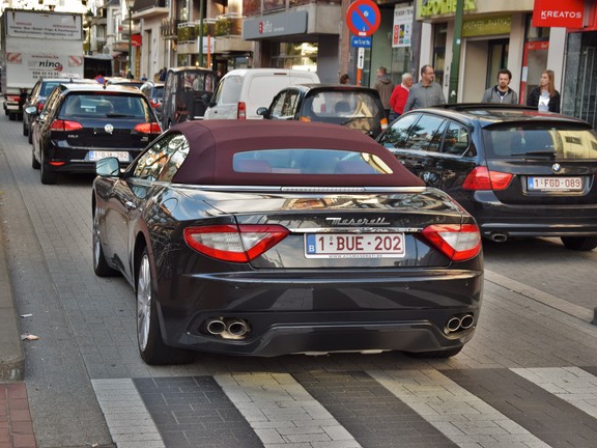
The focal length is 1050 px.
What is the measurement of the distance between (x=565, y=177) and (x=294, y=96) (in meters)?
7.08

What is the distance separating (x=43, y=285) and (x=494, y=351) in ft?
12.0

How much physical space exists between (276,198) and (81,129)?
10.6m

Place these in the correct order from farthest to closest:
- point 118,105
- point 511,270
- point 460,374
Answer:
point 118,105
point 511,270
point 460,374

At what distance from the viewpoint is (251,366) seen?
20.0ft

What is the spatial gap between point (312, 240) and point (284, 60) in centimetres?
4077

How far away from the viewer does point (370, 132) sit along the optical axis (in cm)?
1615

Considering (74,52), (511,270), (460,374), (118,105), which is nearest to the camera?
(460,374)

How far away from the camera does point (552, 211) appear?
10.2 m

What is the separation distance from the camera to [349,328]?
17.4 ft

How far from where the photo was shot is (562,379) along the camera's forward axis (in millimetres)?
6115

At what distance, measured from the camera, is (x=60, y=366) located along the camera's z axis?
5.95m

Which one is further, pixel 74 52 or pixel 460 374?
pixel 74 52

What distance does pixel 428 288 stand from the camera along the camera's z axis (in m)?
5.42

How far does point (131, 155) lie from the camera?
15.6 m

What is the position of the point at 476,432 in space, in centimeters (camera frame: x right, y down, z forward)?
(85, 100, 502)

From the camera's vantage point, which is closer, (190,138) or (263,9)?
(190,138)

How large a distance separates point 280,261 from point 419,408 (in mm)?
1050

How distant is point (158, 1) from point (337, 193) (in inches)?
2828

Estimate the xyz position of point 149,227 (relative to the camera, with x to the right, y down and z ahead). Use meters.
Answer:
(-0.85, 0.02, 5.97)

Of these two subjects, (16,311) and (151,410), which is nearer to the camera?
(151,410)

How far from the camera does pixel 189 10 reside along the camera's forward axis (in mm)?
62618

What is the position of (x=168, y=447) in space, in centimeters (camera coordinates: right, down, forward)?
(-58, 100, 467)
